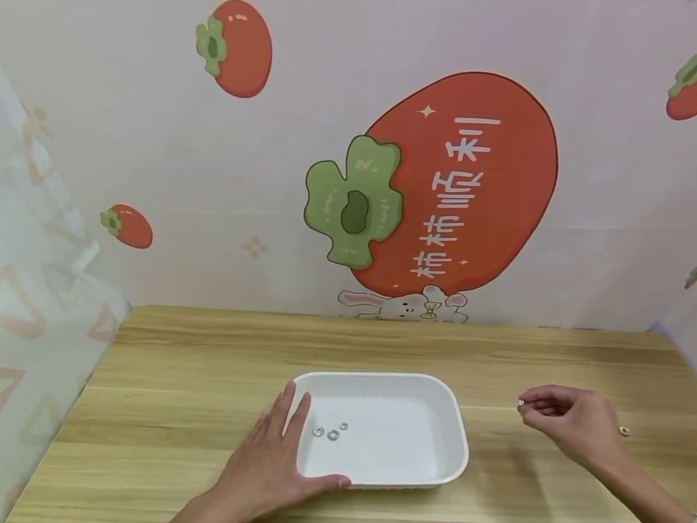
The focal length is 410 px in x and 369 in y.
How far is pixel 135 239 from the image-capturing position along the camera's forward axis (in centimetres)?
60.8

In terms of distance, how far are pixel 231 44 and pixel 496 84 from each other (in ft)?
0.91

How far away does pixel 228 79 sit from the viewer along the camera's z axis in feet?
1.39

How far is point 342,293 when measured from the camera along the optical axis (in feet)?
2.33

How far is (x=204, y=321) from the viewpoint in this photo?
73.2 centimetres

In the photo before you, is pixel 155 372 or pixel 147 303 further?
pixel 147 303

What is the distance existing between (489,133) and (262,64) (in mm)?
269

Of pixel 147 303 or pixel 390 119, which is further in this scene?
pixel 147 303

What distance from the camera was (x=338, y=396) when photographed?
582mm

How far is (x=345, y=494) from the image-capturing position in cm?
50.7

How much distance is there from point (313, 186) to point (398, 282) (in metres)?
0.24

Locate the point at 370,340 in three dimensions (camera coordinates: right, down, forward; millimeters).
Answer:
(39, 154, 705)

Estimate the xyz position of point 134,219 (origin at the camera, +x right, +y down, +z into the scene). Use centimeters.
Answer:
(-30.3, -6.6, 58.3)

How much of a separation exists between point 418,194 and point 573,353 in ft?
1.48

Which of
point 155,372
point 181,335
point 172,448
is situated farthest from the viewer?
point 181,335

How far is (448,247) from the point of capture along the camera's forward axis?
617 mm

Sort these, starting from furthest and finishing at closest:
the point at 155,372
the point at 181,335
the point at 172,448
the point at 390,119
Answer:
the point at 181,335, the point at 155,372, the point at 172,448, the point at 390,119

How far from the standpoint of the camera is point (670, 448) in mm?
578

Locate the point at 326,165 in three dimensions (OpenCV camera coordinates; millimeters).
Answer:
(-27, -133, 514)

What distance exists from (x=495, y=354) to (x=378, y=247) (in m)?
0.30

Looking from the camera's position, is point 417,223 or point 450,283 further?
point 450,283

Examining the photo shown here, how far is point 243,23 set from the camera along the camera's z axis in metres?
0.39

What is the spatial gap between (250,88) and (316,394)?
445 mm
